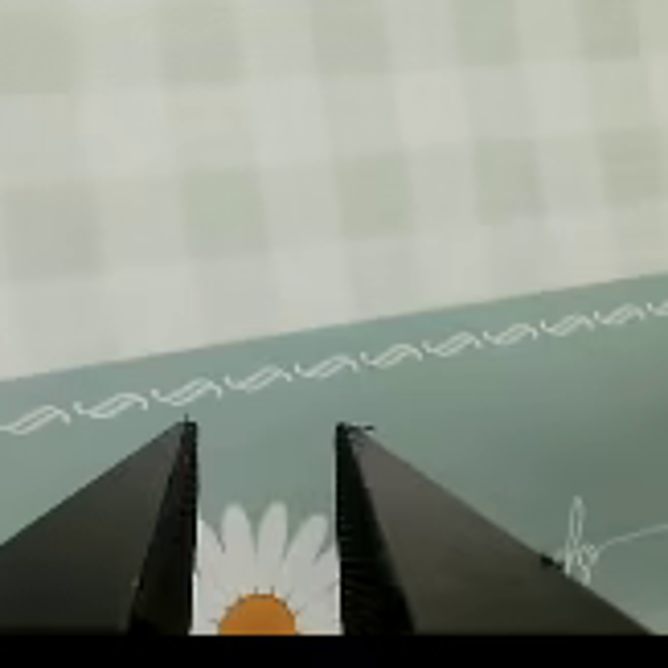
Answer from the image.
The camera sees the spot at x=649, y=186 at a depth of 55 centimetres.
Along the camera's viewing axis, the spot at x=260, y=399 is 45 centimetres out.
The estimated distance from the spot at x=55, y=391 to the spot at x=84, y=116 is 12 centimetres.
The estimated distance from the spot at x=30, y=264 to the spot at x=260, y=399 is 12 centimetres.
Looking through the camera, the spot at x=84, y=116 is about 42 centimetres away.
